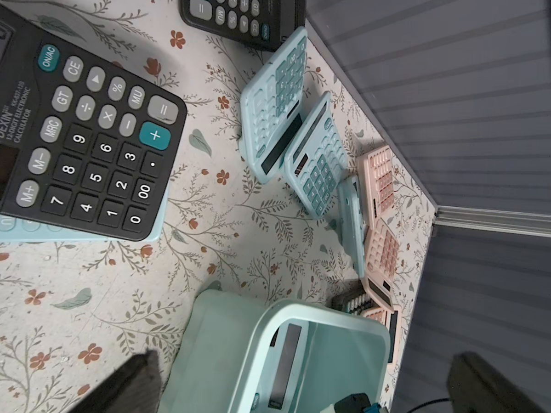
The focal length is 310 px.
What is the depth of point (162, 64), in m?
0.308
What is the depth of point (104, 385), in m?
0.080
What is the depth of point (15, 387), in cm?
24.1
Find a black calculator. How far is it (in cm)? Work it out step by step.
Location: (31, 118)
Endpoints: (11, 216), (57, 38)
Span in pixels = √((57 - 11)² + (216 - 38)²) = 184 px
Real span ≈ 11.6 cm
Depth = focal length × real span / span in pixels = 310 × 11.6 / 184 = 19.5 cm
